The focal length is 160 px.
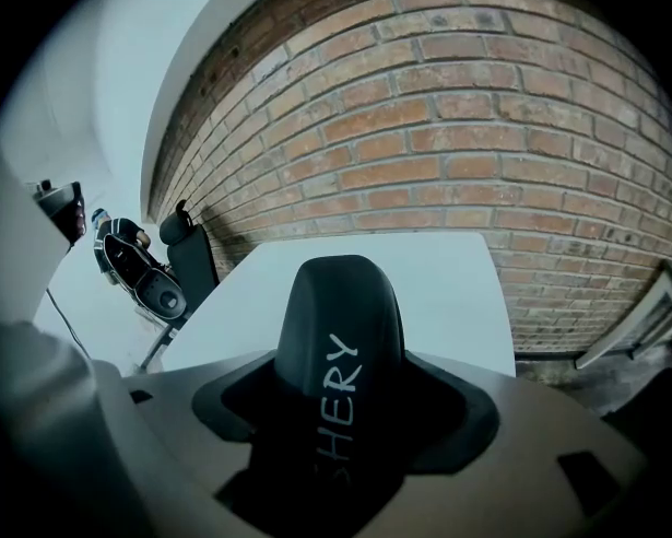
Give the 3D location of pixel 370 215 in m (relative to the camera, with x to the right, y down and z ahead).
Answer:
(0.094, -0.144, 0.431)

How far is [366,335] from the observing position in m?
0.088

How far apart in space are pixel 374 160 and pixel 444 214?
207 millimetres

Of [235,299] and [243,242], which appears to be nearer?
[235,299]

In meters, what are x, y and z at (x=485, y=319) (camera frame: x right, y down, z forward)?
(0.231, 0.078, 0.196)

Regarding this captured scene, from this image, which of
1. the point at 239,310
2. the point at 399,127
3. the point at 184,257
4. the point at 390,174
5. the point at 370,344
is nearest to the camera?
the point at 370,344

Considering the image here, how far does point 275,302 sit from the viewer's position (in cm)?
38.8

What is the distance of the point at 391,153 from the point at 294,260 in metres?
0.387

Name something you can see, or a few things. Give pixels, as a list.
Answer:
- black hard-shell glasses case (341,311)

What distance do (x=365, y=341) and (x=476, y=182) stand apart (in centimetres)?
39.9

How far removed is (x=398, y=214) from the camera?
396 mm

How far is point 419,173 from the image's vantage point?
309mm

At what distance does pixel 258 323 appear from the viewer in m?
0.354

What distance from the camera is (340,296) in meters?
0.096

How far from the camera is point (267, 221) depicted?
2.007 feet

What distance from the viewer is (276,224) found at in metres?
0.603

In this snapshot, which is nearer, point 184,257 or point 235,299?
point 235,299

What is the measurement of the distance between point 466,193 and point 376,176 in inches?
8.10
